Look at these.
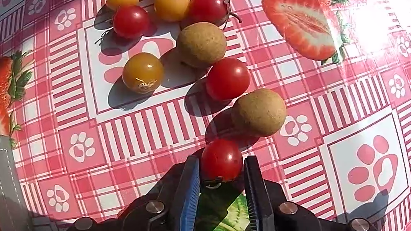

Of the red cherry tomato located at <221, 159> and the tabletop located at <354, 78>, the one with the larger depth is the tabletop.
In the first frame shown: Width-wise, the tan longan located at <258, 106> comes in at 0.028 m.
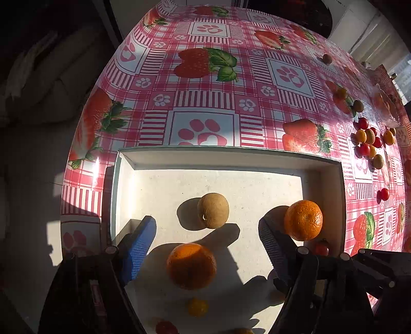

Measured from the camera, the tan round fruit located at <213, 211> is 0.116 m away.
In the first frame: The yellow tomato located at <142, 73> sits 0.118 m from the camera.
